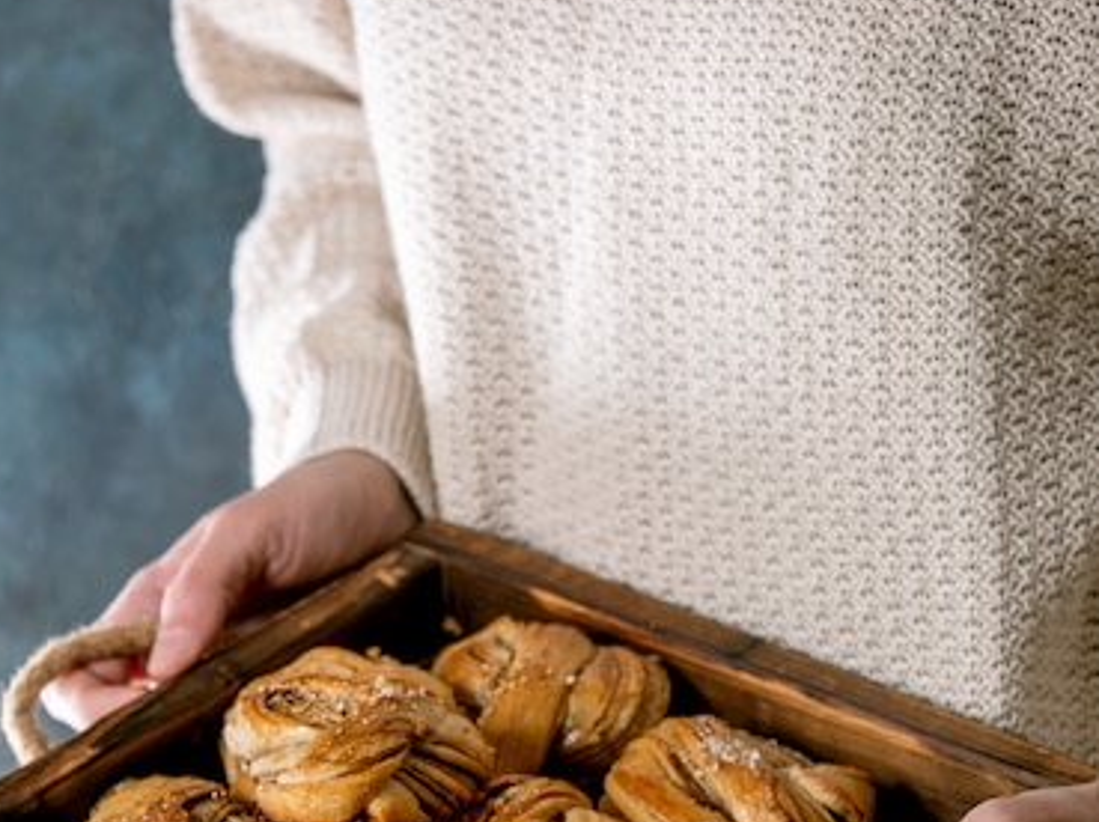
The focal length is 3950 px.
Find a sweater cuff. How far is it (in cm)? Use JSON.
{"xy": [352, 424], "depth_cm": 168.8}
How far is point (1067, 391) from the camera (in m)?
1.51
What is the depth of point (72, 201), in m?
1.99
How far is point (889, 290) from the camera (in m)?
1.51
